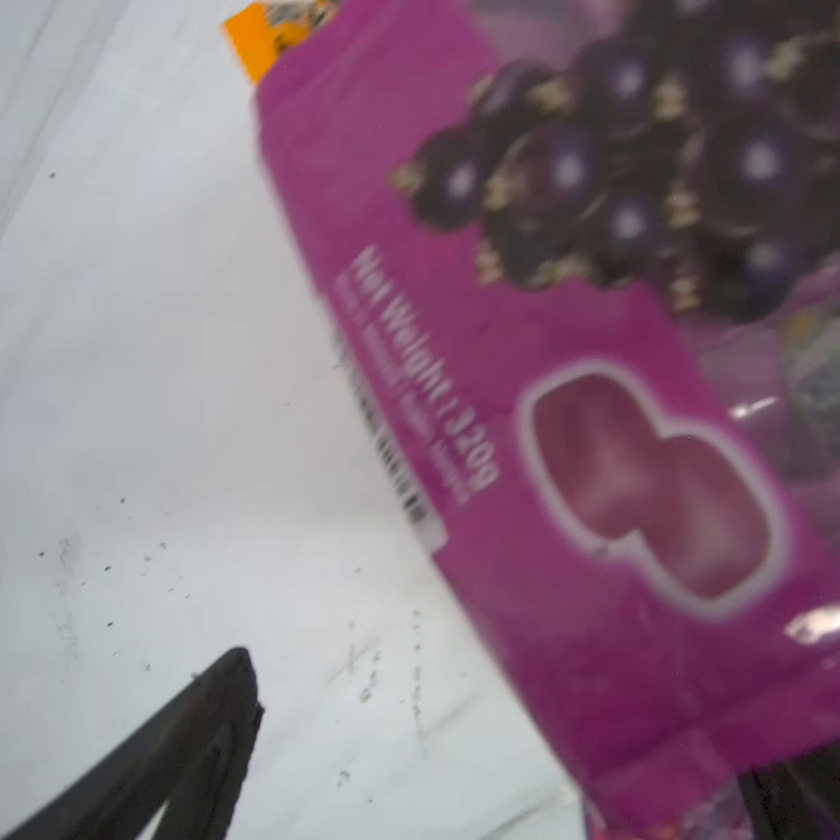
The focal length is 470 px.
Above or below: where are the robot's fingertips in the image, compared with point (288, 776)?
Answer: The robot's fingertips appear above point (288, 776) in the image.
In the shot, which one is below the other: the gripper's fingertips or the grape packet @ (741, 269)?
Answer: The gripper's fingertips appear below the grape packet @ (741, 269) in the shot.
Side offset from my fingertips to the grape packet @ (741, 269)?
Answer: Close to 1.4in right.
